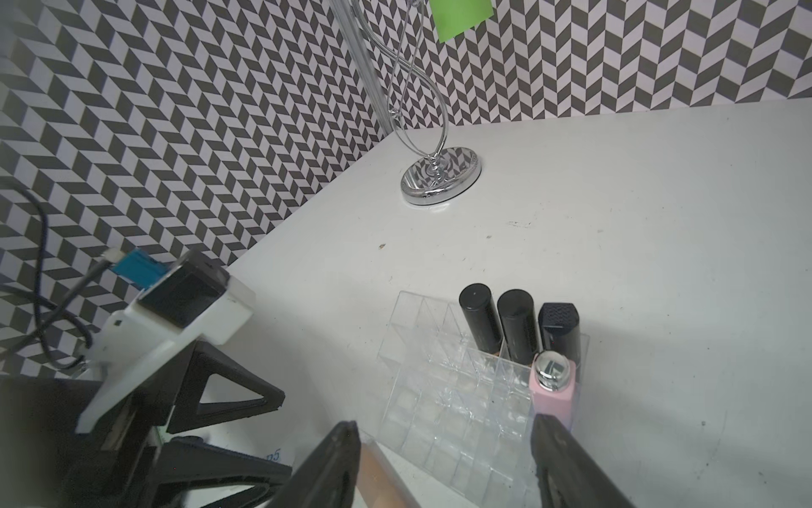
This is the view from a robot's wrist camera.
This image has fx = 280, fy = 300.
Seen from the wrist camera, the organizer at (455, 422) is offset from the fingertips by 0.8 in to the right.
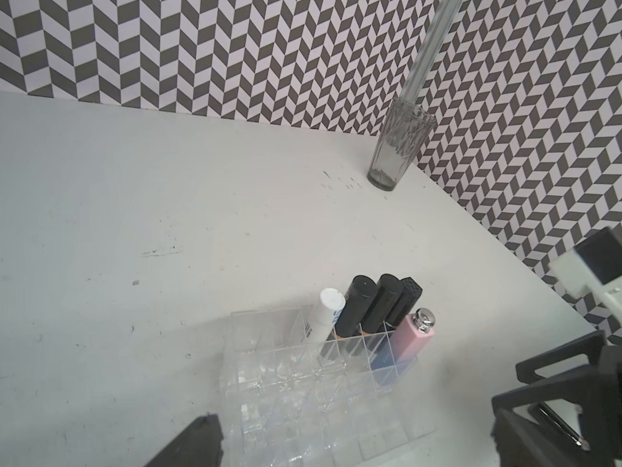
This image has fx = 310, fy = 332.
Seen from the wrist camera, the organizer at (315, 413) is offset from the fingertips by 1.0 in to the left.
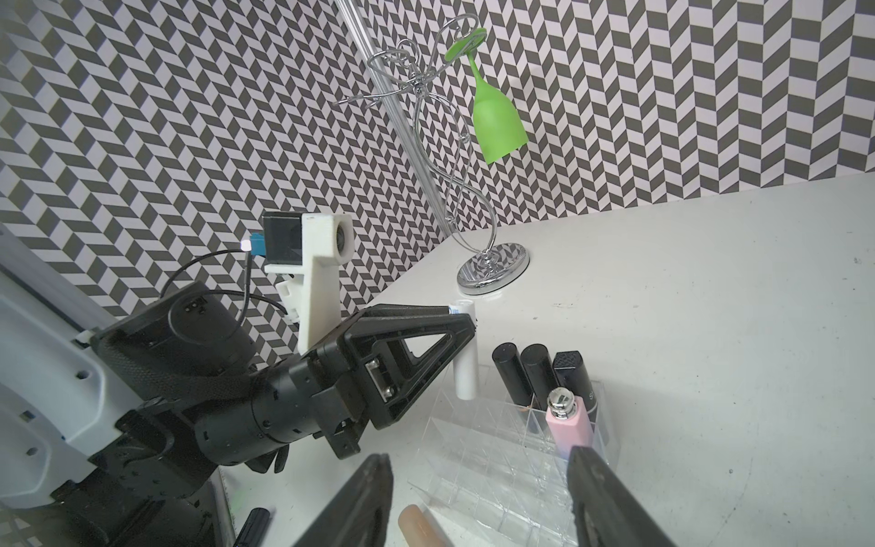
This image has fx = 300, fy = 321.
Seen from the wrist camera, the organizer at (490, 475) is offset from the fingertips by 0.9 in to the right.
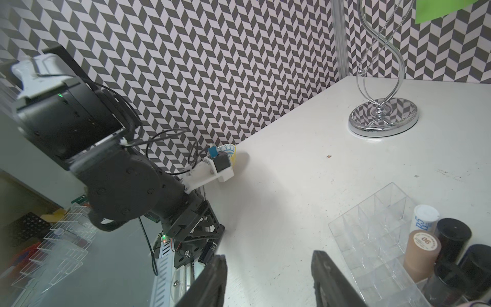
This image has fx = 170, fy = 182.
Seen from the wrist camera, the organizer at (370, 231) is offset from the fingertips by 6.7 in to the right.
